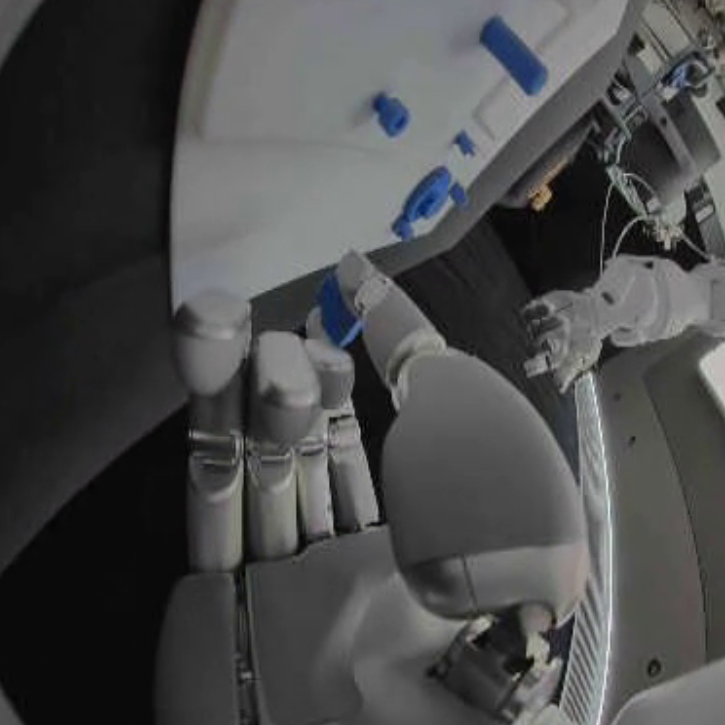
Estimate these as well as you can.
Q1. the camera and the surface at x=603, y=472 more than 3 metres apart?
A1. No

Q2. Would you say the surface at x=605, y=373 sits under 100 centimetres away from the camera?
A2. No

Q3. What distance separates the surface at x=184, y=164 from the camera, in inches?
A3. 2.9 inches

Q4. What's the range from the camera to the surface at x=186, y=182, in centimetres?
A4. 7.9 centimetres

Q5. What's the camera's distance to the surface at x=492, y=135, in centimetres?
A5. 22.2 centimetres

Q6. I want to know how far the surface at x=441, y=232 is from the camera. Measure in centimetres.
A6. 49.9 centimetres

